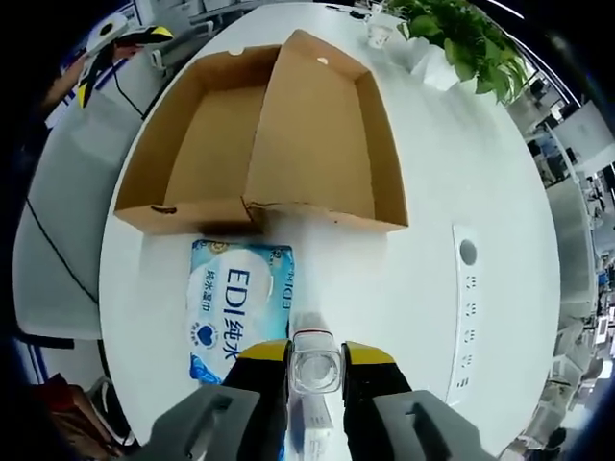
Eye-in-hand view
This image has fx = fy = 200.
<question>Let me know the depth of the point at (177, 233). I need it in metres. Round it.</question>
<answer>Maybe 0.21 m.</answer>
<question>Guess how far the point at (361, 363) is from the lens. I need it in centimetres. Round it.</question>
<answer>Its depth is about 8 cm.</answer>
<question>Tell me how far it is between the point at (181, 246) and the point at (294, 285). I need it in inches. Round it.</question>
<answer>Approximately 6 in.</answer>
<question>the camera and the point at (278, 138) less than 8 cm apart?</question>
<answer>nope</answer>
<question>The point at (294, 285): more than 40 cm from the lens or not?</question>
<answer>nope</answer>
